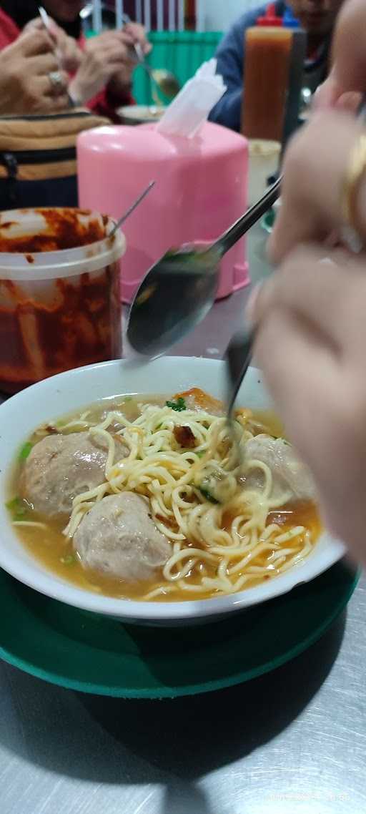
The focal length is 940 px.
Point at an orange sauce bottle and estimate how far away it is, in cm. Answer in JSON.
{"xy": [266, 77], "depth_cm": 99.2}
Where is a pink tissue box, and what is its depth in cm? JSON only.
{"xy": [173, 197], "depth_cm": 69.7}
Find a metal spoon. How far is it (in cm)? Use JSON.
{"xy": [184, 287], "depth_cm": 46.7}
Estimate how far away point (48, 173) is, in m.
0.810
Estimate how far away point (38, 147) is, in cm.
79.0
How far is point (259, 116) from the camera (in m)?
1.016
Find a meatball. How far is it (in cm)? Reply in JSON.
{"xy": [64, 471], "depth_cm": 49.9}
